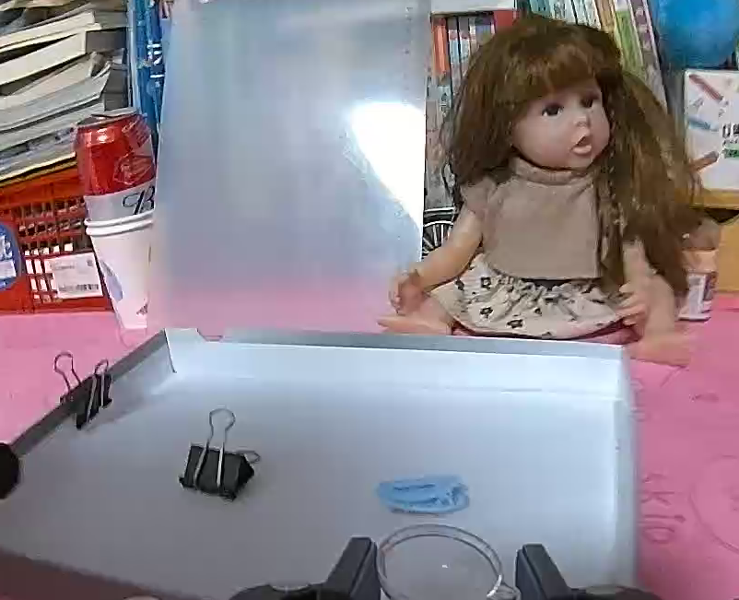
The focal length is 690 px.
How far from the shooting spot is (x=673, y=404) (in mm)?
361

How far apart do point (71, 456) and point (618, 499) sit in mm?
290

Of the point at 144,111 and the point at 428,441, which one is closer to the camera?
the point at 428,441

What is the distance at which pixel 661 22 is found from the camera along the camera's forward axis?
48.0cm

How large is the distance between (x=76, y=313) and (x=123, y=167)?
0.616 ft

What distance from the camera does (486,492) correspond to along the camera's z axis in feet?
0.980

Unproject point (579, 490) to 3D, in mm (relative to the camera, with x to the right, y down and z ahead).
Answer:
(94, 85, 291)

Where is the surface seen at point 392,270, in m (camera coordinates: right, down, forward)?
(0.017, -0.022, 0.507)

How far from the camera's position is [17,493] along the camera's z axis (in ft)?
1.036

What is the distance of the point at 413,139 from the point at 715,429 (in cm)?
30.4

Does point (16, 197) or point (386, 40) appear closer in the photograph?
point (386, 40)

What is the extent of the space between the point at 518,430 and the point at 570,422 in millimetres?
29

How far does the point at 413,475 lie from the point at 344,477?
33 mm

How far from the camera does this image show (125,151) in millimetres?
521

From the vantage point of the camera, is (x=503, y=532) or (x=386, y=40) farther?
(x=386, y=40)

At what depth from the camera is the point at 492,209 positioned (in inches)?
18.88

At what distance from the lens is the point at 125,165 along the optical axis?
0.524 metres

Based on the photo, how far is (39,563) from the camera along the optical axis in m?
0.229

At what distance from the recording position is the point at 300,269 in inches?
20.62

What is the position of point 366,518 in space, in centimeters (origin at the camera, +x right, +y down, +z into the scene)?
(-0.2, 9.5, 29.1)

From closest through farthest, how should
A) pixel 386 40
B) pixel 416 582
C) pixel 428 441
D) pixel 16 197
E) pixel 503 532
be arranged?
1. pixel 416 582
2. pixel 503 532
3. pixel 428 441
4. pixel 386 40
5. pixel 16 197

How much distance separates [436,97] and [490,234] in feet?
0.413

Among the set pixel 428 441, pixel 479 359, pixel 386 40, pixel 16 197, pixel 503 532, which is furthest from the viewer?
pixel 16 197
